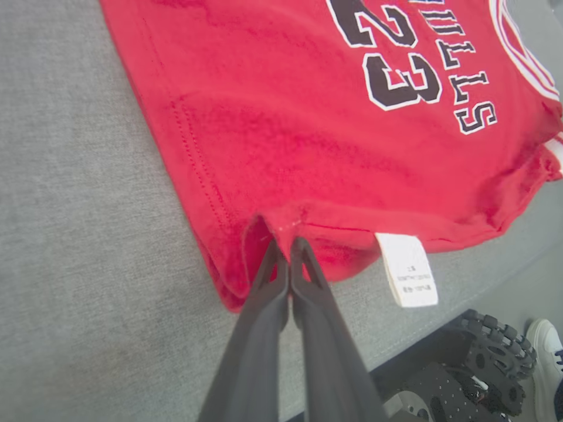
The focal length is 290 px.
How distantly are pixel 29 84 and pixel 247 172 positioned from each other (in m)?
0.099

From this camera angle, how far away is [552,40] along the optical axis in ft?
1.306

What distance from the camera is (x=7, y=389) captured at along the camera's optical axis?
0.107 metres

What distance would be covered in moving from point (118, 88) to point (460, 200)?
22.6 cm

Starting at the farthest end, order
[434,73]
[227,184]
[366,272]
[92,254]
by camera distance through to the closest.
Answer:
[434,73] → [366,272] → [227,184] → [92,254]

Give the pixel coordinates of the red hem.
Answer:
(248, 240)

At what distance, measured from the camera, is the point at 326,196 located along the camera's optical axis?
164 millimetres

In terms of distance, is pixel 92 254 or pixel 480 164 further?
pixel 480 164

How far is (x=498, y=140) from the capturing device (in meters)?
0.238

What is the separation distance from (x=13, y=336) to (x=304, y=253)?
114 millimetres

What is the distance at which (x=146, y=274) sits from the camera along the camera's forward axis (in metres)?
0.129

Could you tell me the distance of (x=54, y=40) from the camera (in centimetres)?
12.6

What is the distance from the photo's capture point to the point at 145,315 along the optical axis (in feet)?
0.417

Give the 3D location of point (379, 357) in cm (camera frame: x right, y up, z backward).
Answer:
(5.9, -8.8, -17.3)

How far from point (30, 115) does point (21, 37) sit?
1.45 inches

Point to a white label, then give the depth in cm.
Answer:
(406, 270), 11.3 cm

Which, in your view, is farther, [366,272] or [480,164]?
[480,164]

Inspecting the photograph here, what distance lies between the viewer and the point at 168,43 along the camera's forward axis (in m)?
0.142

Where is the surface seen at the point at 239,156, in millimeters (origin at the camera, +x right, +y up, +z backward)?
(-21, 28, -149)
